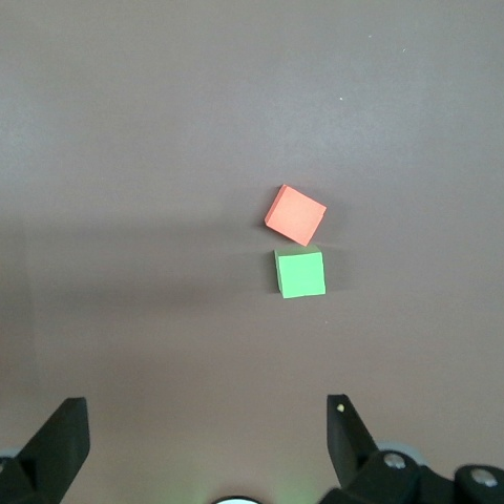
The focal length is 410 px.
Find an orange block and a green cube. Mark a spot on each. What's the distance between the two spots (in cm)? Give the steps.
Orange block: at (294, 215), depth: about 53.3 cm
Green cube: at (299, 265), depth: about 54.7 cm
Difference in the image plane: about 6.6 cm
Depth difference = 54.7 - 53.3 = 1.4 cm
Distance = sqrt(difference in the image plane^2 + depth difference^2) = sqrt(6.6^2 + 1.4^2) = 6.7 cm
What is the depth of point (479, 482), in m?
0.094
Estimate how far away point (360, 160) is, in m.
0.573
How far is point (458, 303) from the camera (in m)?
0.609
